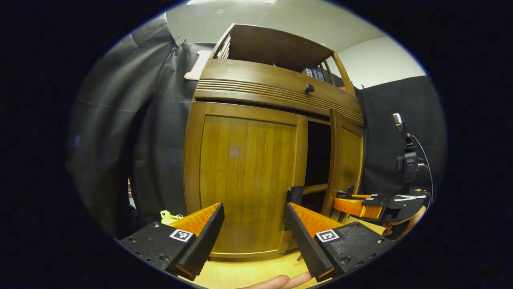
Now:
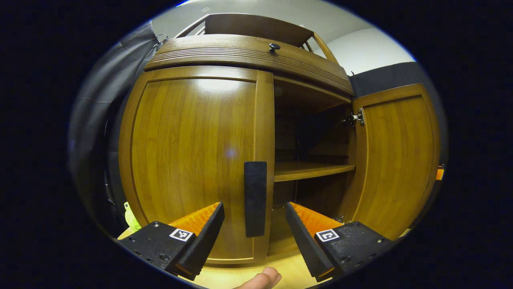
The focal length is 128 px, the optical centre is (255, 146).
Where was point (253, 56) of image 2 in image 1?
[293, 98]
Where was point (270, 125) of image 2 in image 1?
[304, 160]
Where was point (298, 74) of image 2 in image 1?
[324, 115]
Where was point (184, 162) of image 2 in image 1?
[248, 186]
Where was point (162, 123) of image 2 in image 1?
[229, 158]
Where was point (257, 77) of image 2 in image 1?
[297, 121]
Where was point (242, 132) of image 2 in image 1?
[287, 166]
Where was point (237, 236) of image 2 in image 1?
[274, 233]
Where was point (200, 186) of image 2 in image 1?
[257, 201]
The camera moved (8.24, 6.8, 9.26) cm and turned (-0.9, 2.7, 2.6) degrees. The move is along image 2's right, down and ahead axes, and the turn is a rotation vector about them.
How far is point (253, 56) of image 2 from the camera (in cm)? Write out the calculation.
In image 1: (293, 98)
Lens distortion: too large to triangulate
Depth ≈ 20.5 cm
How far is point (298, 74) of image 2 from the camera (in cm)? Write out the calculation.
In image 1: (324, 115)
Lens distortion: too large to triangulate
Depth ≈ 23.4 cm
